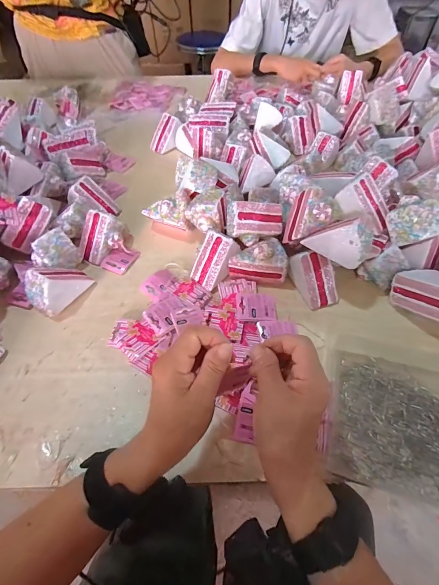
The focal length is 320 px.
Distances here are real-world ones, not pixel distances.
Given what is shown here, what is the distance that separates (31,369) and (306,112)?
0.767 metres

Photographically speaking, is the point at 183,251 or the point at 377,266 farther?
the point at 183,251

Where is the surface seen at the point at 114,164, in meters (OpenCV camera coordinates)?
(-0.235, -0.288, 0.731)

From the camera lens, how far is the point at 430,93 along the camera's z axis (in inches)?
27.43

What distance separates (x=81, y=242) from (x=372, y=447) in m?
0.532

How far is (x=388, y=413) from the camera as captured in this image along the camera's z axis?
38.8 cm

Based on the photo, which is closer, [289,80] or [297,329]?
[297,329]

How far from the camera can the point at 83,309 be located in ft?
1.672

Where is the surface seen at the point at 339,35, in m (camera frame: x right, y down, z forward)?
(0.393, -0.834, 1.048)

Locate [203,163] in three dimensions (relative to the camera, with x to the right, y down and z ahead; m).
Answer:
(-0.028, -0.229, 0.575)

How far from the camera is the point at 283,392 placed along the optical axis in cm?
26.0

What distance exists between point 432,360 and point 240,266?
30.1 centimetres

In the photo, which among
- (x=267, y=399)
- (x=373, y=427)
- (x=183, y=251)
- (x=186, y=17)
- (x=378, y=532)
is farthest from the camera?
(x=186, y=17)

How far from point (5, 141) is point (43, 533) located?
70.0 centimetres

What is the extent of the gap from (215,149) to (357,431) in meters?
0.581

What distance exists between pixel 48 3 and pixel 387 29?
96.5cm

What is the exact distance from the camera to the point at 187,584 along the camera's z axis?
394mm

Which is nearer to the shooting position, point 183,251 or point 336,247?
point 336,247

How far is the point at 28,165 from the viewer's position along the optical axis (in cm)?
57.2

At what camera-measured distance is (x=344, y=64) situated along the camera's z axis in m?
0.899

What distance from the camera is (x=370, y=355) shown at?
0.430m

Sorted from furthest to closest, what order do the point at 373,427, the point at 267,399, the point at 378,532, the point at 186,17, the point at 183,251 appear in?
the point at 186,17
the point at 378,532
the point at 183,251
the point at 373,427
the point at 267,399

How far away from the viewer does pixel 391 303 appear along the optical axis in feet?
1.574
